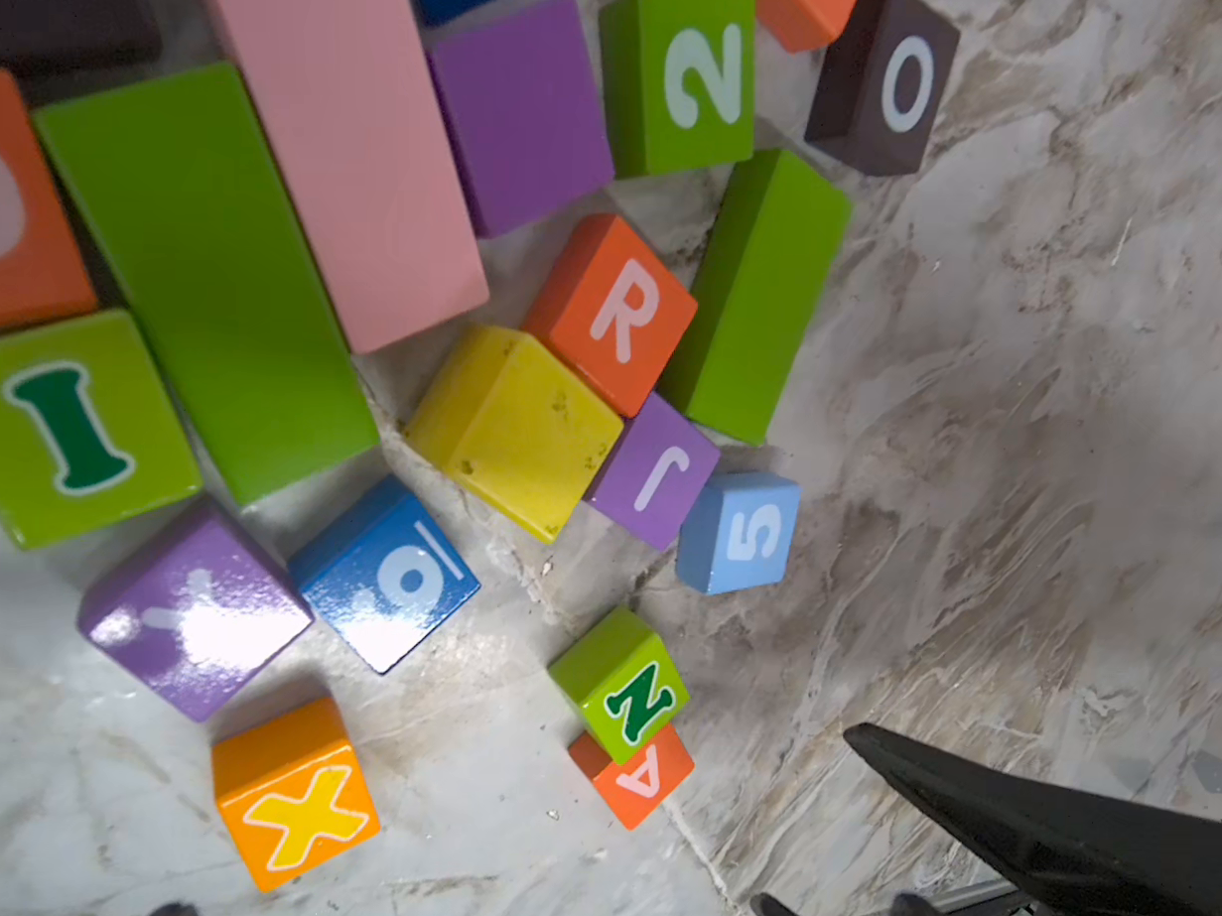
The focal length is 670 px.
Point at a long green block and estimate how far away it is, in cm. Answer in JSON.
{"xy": [778, 231], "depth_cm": 15.8}
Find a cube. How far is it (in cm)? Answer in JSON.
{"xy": [51, 405], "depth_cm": 9.9}
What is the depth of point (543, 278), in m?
0.149
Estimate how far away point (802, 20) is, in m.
0.146
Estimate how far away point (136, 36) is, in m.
0.094
